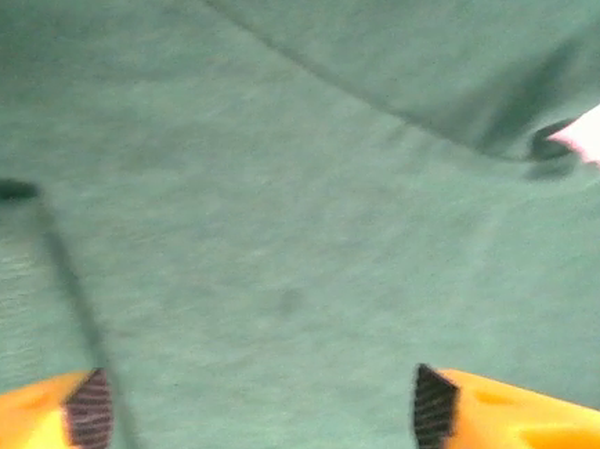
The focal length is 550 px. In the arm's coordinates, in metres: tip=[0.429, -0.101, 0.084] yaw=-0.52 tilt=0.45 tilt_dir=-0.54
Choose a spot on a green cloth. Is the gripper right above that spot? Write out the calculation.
Green cloth: at (273, 84)
Where the gripper would land: (153, 232)
Offset right in the picture ≈ 0.035 m
Offset up in the picture ≈ 0.036 m
Picture right, in the arm's axes = (cos(yaw), sin(yaw)) = (cos(-0.52), sin(-0.52)) = (0.868, -0.497)
Picture up, in the arm's axes = (-sin(yaw), cos(yaw)) = (0.497, 0.868)
Move = offset right × picture right + offset up × picture up = 0.035 × (0.868, -0.497) + 0.036 × (0.497, 0.868) = (0.048, 0.014) m
Target = tip + move = (0.429, -0.101) + (0.048, 0.014) = (0.477, -0.087) m
Distance to move = √(0.048² + 0.014²) = 0.050 m
Lined up (within 0.02 m)? 0.050 ≥ 0.02, so no
